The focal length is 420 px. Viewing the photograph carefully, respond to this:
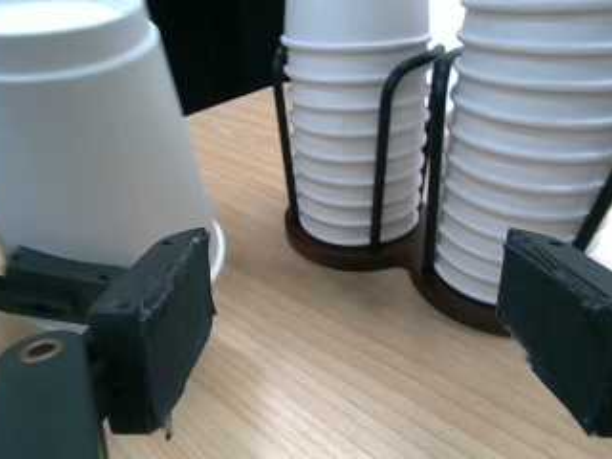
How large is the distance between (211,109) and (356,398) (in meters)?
0.469

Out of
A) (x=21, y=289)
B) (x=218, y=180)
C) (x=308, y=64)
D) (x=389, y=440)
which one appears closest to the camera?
(x=21, y=289)

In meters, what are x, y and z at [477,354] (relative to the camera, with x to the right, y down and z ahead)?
(0.088, 0.065, 0.211)

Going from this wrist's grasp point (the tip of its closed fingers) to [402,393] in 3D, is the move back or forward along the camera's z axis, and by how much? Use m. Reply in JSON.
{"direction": "forward", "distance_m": 0.084}

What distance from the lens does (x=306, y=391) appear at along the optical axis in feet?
0.661

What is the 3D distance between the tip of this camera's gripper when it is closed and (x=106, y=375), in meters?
0.066

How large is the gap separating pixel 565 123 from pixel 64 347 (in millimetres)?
180

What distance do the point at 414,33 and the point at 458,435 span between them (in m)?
0.193

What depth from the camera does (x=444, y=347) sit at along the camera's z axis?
217 mm

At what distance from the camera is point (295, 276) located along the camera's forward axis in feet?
0.893

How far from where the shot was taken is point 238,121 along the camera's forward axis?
522 millimetres

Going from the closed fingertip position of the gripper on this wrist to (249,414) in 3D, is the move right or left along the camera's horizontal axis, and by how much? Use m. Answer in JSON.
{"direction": "left", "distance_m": 0.038}

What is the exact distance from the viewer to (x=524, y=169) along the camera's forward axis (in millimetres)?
178

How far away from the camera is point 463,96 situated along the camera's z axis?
189mm

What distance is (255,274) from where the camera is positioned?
27.6cm

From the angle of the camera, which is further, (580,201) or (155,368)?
(580,201)

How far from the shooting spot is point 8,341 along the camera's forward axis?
0.793 feet

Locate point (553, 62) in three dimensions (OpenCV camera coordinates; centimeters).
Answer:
(9.3, -6.3, 15.3)

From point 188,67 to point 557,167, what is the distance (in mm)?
1299

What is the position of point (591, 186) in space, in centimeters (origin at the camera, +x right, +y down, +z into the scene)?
(12.3, -1.9, 17.4)

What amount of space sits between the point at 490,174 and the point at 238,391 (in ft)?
0.520

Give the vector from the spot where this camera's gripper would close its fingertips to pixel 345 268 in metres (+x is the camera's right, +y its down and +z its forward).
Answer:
(0.014, 0.019, 0.160)

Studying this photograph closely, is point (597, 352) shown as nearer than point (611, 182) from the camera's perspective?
Yes

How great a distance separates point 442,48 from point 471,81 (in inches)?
2.03

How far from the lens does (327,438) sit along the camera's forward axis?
0.181 metres

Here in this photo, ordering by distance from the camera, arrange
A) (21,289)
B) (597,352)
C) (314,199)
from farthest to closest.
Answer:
1. (314,199)
2. (21,289)
3. (597,352)
